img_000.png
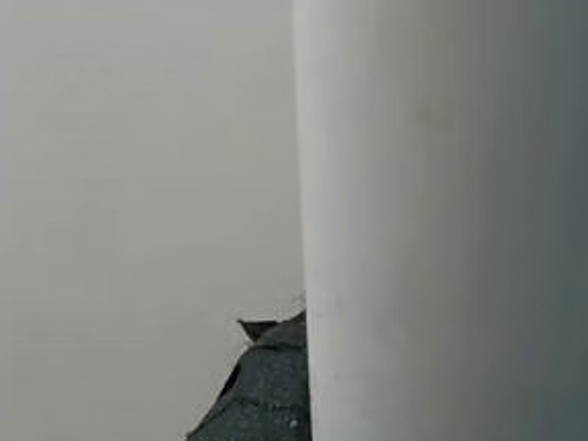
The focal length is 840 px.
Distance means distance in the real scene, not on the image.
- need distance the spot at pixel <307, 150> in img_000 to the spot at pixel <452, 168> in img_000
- 0.5 inches
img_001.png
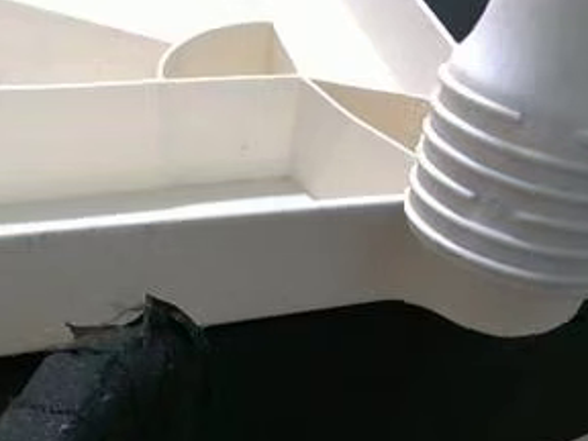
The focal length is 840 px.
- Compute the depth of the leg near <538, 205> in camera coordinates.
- 6.6 inches
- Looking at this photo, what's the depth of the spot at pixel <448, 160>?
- 6.9 inches
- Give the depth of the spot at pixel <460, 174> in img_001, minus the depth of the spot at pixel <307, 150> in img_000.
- 4.4 inches
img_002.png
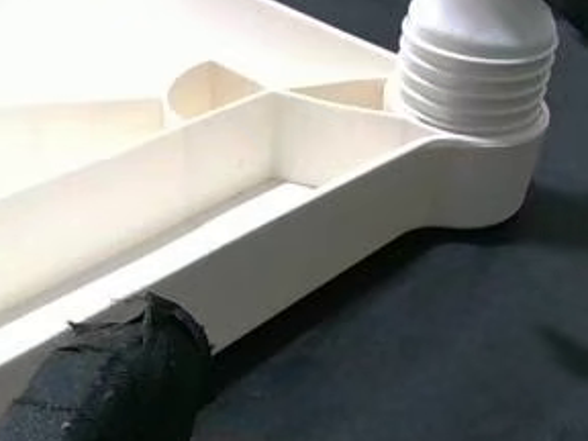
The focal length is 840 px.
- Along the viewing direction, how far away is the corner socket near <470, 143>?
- 10.6 inches
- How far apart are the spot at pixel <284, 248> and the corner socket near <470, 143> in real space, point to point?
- 3.0 inches
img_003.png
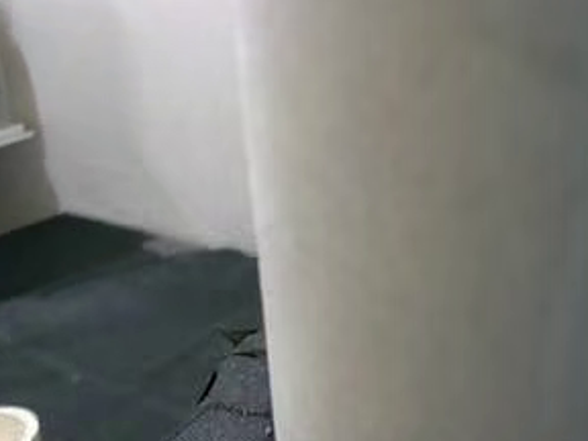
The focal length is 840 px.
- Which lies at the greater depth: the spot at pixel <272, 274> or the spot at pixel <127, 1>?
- the spot at pixel <127, 1>
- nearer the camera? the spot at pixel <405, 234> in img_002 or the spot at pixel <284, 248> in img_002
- the spot at pixel <284, 248> in img_002
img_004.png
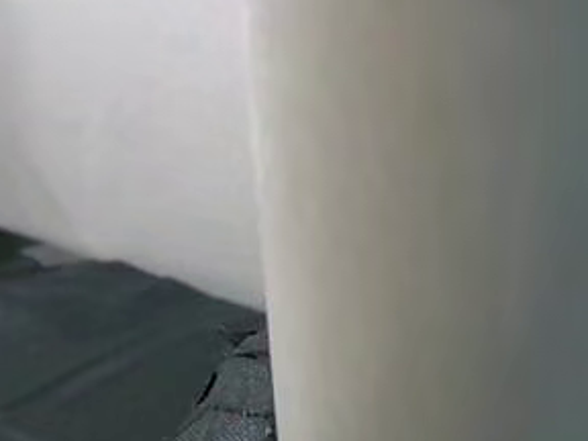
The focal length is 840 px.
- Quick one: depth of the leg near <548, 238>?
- 2.0 inches
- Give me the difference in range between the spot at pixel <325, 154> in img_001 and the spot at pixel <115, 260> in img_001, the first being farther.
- 2.7 inches
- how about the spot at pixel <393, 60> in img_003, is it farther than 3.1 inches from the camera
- nope
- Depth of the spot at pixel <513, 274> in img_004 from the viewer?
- 2.1 inches
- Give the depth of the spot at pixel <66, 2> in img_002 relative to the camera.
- 16.0 inches
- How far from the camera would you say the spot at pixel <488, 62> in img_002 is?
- 10.3 inches
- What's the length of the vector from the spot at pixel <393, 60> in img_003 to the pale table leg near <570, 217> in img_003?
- 0.6 inches
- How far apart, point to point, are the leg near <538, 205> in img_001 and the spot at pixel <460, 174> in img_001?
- 0.7 inches
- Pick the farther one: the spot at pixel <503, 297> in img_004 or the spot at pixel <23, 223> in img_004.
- the spot at pixel <23, 223> in img_004
